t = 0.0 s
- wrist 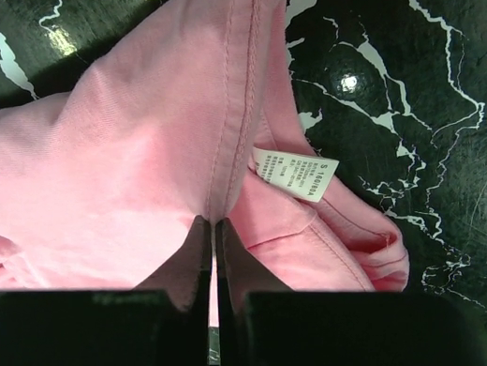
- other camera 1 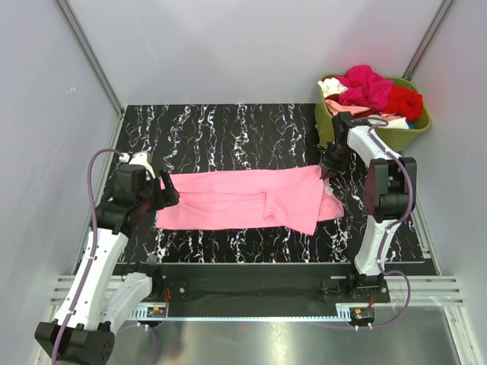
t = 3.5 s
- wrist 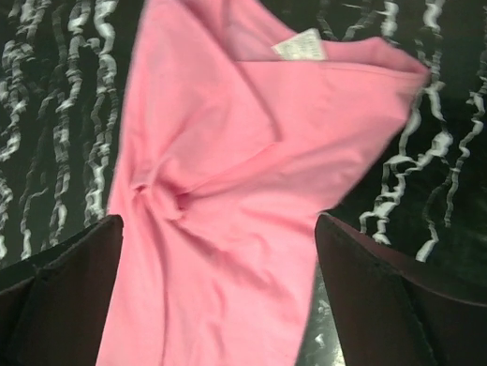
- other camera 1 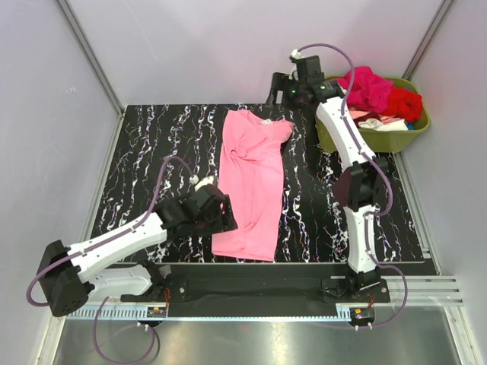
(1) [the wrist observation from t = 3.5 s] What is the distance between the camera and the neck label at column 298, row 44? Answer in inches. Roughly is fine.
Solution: 14 inches
